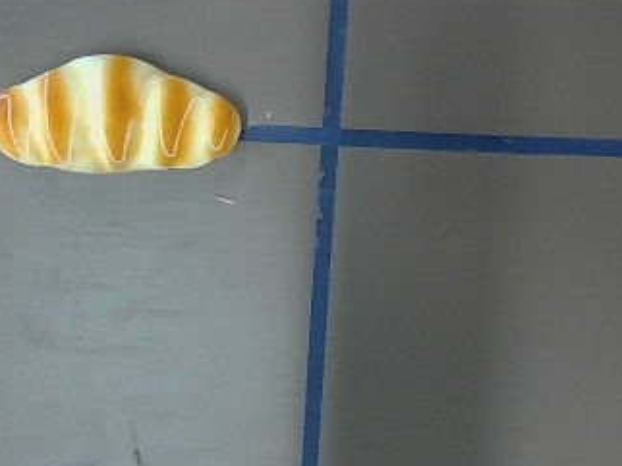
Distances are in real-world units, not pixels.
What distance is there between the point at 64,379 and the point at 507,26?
32.2 cm

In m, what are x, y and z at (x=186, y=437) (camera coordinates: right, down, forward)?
(-0.074, 0.121, 0.532)

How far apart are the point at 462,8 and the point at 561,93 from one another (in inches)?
2.86

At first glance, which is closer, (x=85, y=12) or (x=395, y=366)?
(x=85, y=12)

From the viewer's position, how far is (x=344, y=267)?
1.705 feet

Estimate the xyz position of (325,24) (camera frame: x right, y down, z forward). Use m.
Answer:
(0.008, -0.114, 0.500)

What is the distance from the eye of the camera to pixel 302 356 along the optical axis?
526mm

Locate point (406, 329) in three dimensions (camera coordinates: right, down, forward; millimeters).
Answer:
(56, 56, 526)

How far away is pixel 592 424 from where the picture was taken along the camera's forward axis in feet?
1.758

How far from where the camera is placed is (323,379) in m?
0.529

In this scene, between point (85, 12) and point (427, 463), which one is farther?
point (427, 463)

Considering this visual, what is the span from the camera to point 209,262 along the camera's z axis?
517 mm

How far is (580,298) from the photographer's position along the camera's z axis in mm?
525

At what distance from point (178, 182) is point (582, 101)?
23.1 centimetres

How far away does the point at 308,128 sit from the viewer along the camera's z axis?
508 mm

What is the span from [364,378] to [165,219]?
0.148m

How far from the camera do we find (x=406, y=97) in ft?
1.663

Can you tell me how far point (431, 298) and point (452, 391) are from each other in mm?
58

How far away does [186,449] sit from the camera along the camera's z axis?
533mm

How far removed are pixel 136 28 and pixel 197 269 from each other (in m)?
0.138
